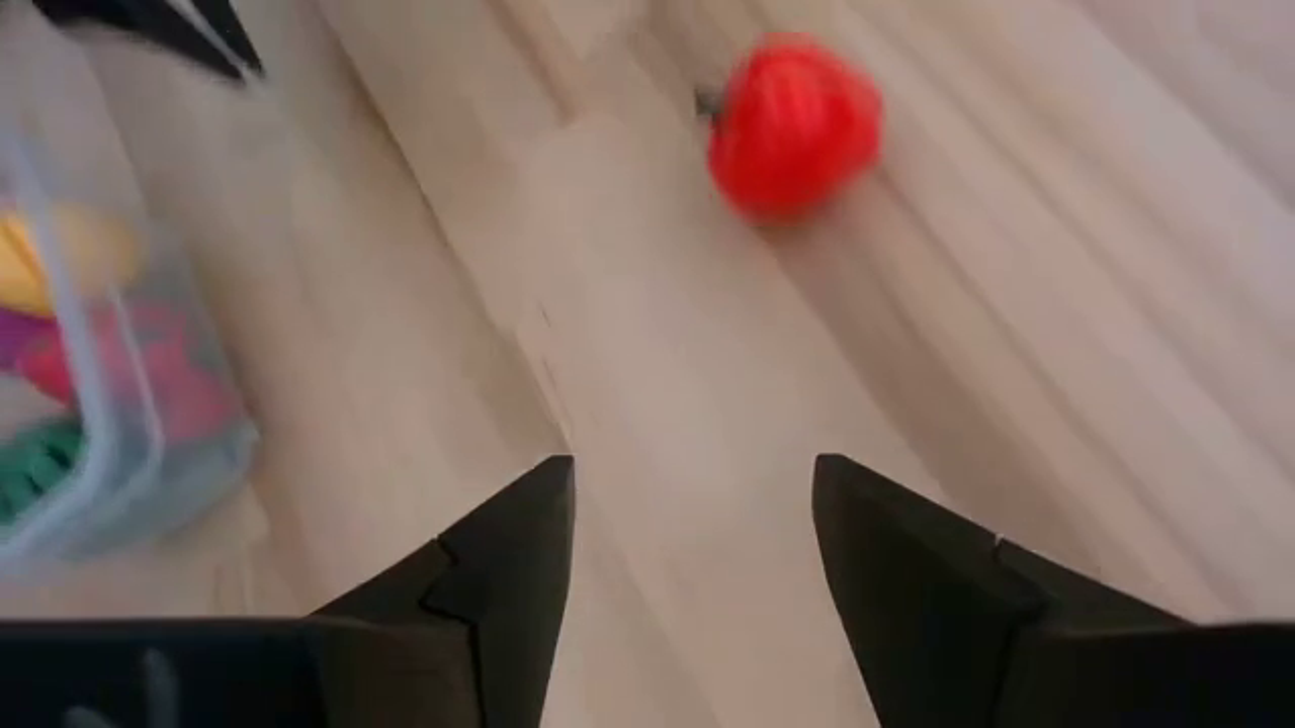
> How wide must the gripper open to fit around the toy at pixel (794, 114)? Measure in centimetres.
5.9
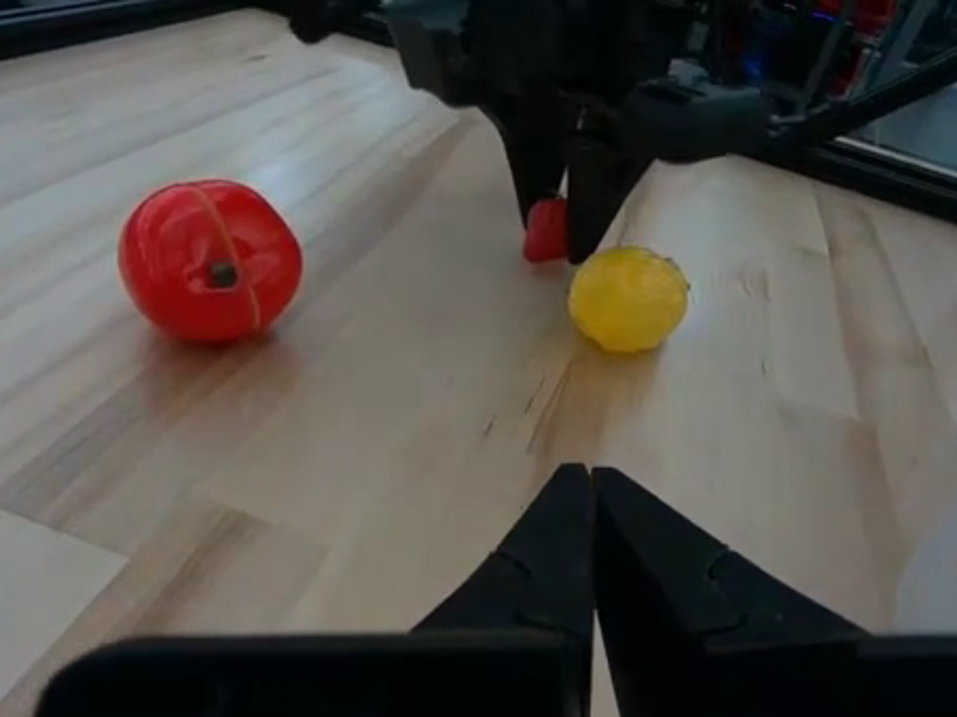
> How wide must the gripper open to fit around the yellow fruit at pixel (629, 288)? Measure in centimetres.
5.1
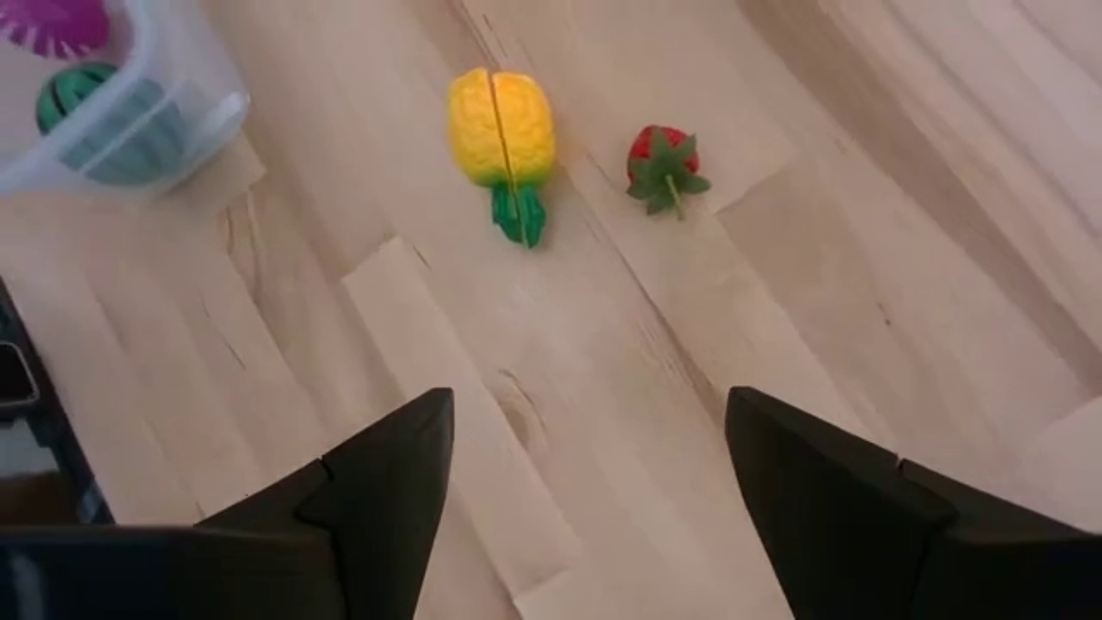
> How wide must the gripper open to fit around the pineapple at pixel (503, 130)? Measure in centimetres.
4.4
